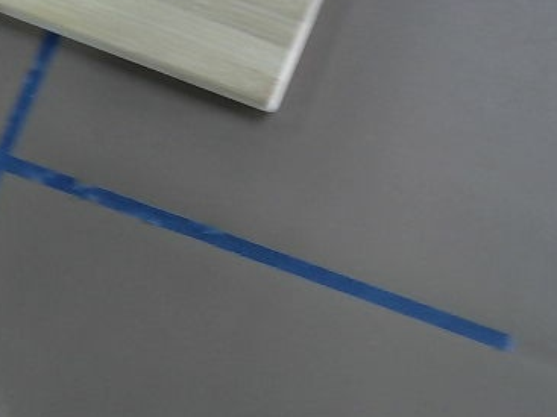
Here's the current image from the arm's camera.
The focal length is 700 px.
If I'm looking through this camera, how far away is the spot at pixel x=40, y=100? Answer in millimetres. Approx. 434 mm.
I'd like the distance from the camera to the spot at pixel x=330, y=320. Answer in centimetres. Approx. 41.2 cm.
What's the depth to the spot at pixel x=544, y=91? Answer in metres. Approx. 0.426 m.
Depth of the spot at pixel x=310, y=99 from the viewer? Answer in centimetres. Approx. 42.9 cm.
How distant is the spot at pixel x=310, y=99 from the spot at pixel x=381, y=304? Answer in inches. Approx. 5.2 in.
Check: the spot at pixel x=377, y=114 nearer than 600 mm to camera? Yes.
